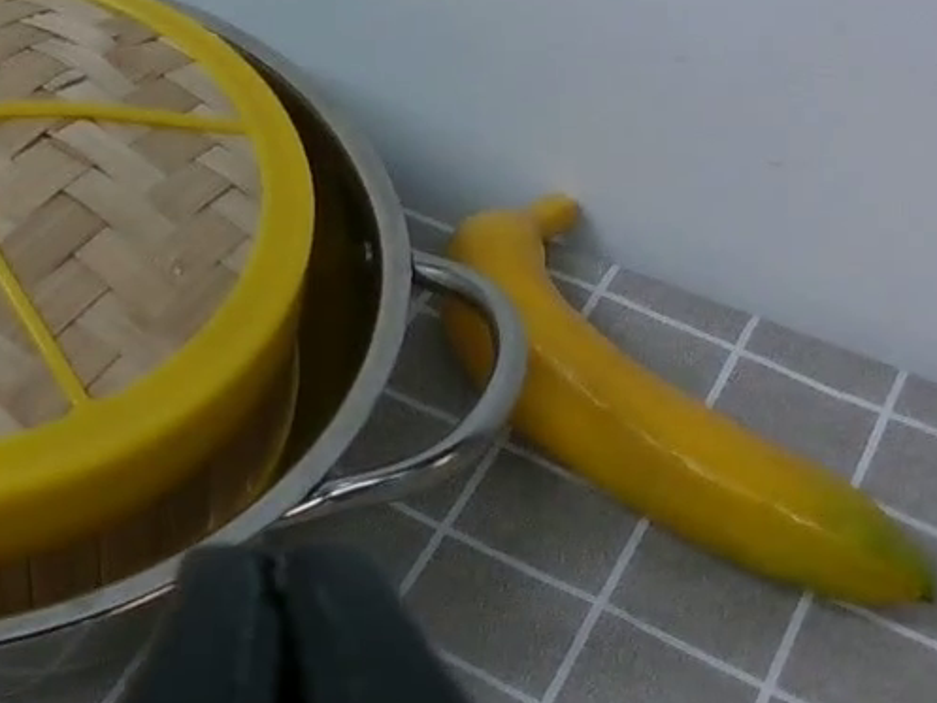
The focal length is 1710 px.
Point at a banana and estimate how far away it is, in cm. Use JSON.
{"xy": [717, 487], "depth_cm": 46.7}
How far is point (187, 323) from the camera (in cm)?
42.5
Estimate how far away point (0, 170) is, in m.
0.45
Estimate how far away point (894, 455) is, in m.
0.52
